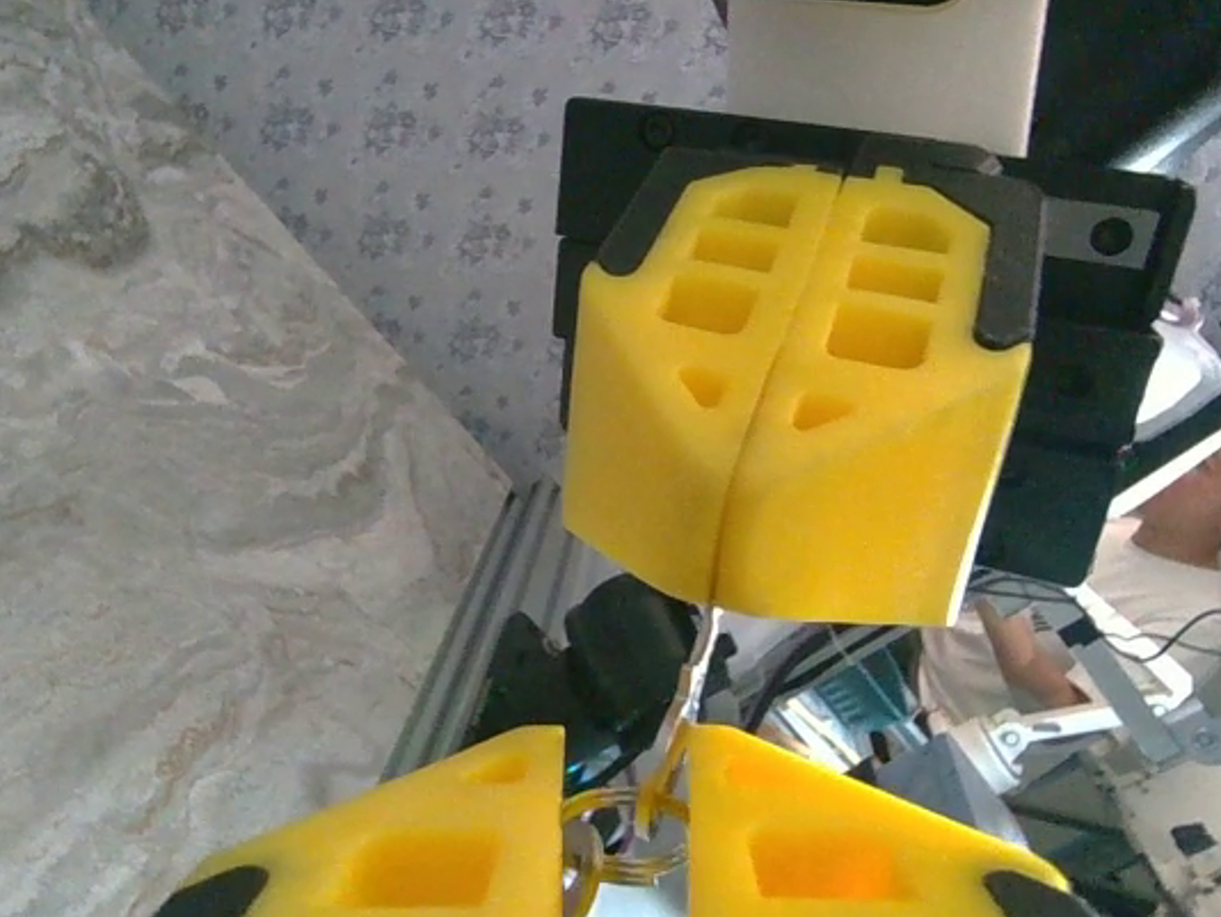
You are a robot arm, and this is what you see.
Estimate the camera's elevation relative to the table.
0.314m.
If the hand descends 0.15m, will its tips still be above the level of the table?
Yes.
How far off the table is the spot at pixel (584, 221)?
0.284m.
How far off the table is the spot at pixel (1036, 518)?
0.315m.
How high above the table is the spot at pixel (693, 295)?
0.299m.
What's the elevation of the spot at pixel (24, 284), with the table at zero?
0.000m.
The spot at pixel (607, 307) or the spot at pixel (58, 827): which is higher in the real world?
The spot at pixel (607, 307).
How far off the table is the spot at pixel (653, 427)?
0.290m.
